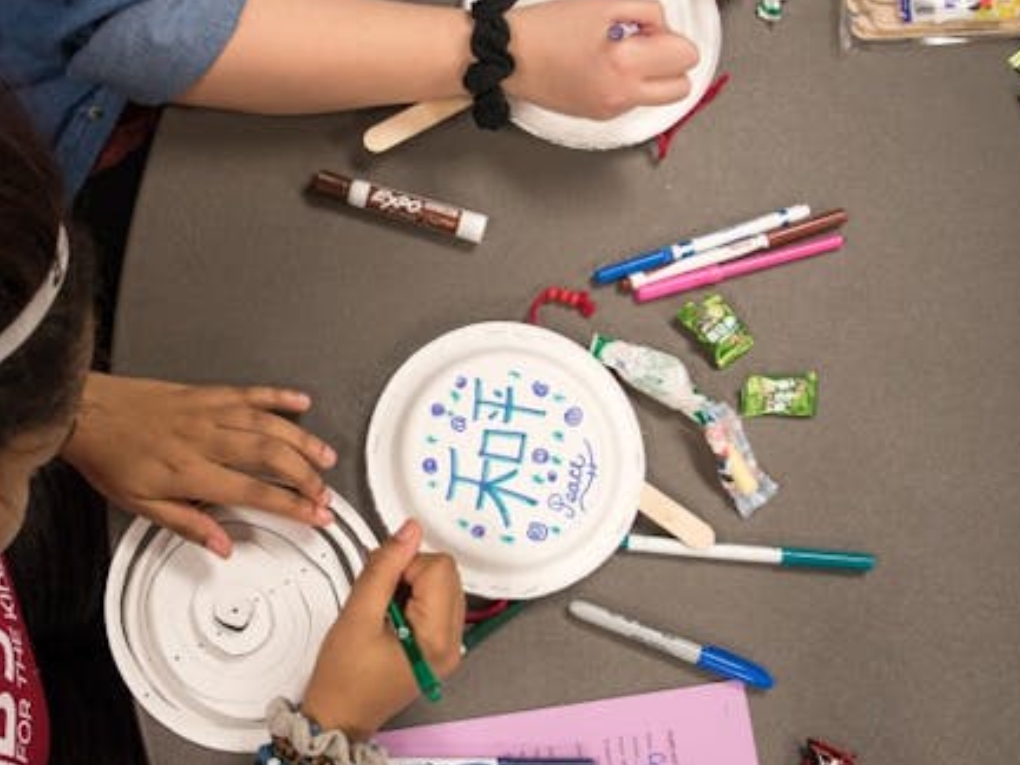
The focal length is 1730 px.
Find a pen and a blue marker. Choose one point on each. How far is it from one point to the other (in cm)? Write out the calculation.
Pen: at (752, 553), depth ~ 104.3 cm
Blue marker: at (702, 244), depth ~ 107.4 cm
Gap across the image ~ 19.1 cm
Depth gap = 107.4 - 104.3 = 3.1 cm
Total distance = sqrt(gap across the image**2 + depth gap**2) = sqrt(19.1**2 + 3.1**2) = 19.3 cm
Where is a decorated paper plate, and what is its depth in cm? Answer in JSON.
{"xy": [508, 456], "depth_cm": 105.8}
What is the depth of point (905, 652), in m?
1.043
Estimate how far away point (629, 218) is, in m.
1.091
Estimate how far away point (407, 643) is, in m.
0.998
